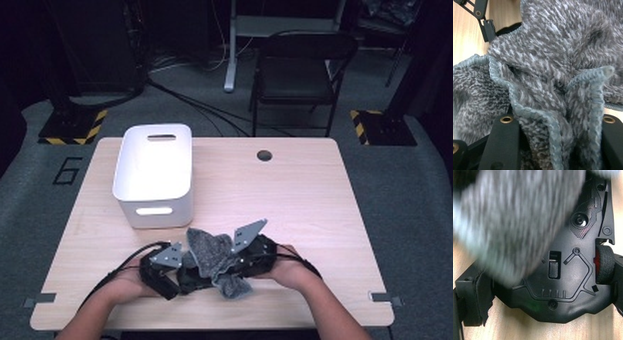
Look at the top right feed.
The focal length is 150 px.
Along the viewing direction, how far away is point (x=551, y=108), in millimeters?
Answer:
Around 84mm
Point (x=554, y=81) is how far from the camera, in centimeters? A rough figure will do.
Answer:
Around 9cm
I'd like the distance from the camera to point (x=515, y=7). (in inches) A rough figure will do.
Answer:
Around 9in
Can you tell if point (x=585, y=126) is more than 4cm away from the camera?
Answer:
Yes
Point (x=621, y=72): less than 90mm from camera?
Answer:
No
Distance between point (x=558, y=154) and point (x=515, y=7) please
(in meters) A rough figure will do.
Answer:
Around 0.22m
